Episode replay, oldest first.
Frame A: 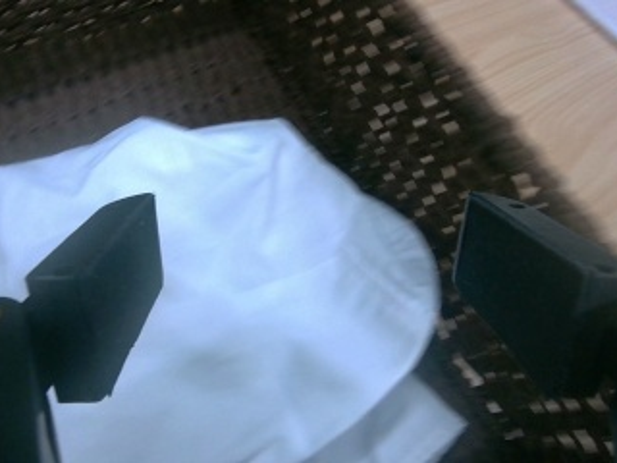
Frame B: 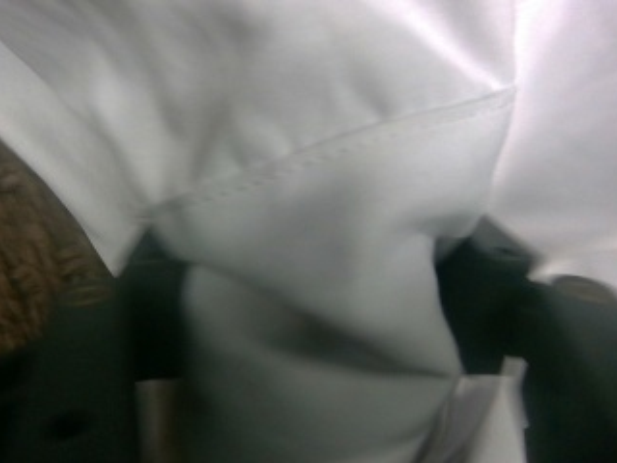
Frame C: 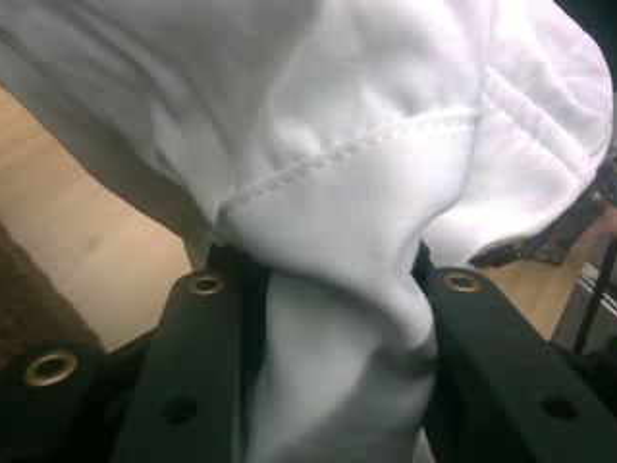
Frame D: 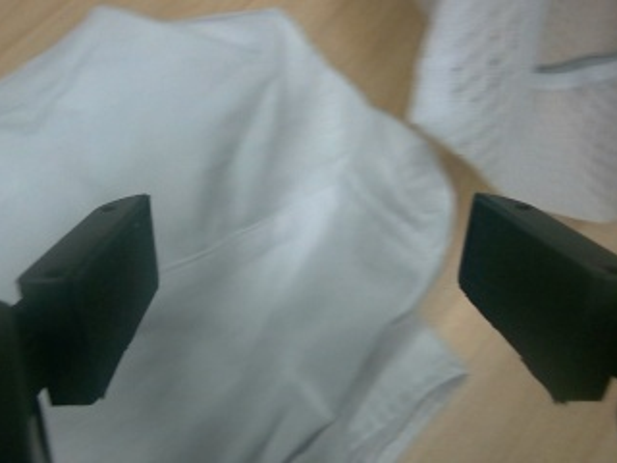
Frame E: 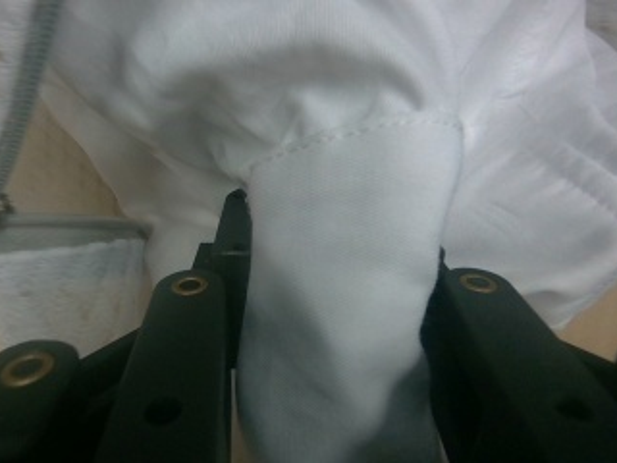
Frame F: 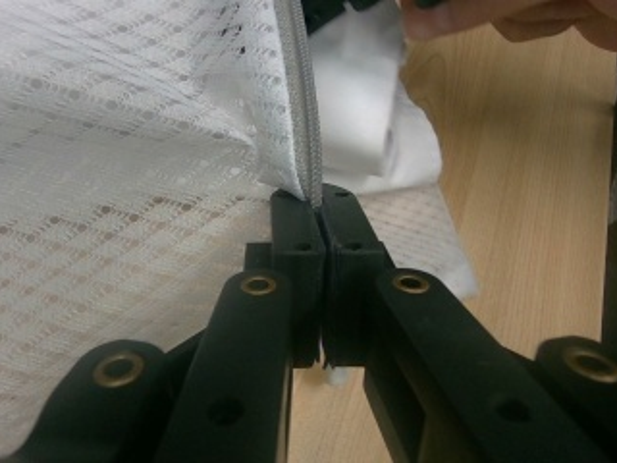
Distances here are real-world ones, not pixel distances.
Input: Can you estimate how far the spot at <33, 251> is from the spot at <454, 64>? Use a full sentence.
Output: The Euclidean distance from the spot at <454, 64> to the spot at <33, 251> measures 0.237 metres.
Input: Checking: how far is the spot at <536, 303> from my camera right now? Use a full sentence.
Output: The spot at <536, 303> has a depth from the camera of 0.205 metres.
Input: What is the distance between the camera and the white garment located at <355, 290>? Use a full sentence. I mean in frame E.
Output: The camera depth at the white garment located at <355, 290> is 0.071 metres.
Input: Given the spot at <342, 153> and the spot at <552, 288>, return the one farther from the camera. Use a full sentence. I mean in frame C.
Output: Out of the spot at <342, 153> and the spot at <552, 288>, the one further from the camera is the spot at <552, 288>.
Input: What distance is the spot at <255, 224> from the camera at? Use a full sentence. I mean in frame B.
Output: The spot at <255, 224> has a depth from the camera of 0.091 metres.
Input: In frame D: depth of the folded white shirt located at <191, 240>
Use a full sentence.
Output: Seen from the camera, the folded white shirt located at <191, 240> lies at a depth of 0.187 metres.
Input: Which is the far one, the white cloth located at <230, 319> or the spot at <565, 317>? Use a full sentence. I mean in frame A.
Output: For the white cloth located at <230, 319> versus the spot at <565, 317>, the deeper object is the white cloth located at <230, 319>.
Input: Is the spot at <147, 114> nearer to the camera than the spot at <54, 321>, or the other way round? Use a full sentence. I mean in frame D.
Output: From the camera's viewpoint, the closer of the spot at <54, 321> and the spot at <147, 114> is the spot at <54, 321>.
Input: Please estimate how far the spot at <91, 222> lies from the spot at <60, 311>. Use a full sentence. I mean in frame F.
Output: The distance from the spot at <91, 222> to the spot at <60, 311> is 0.034 metres.
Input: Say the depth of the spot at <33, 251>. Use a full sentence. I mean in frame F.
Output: The distance from the camera to the spot at <33, 251> is 0.146 metres.
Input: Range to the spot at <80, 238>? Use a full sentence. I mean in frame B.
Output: From the lens, the spot at <80, 238> is about 0.092 metres away.
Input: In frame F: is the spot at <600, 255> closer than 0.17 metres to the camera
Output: No
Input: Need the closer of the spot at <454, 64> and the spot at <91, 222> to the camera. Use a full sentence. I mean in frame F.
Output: Of the spot at <454, 64> and the spot at <91, 222>, the camera is closer to the spot at <91, 222>.
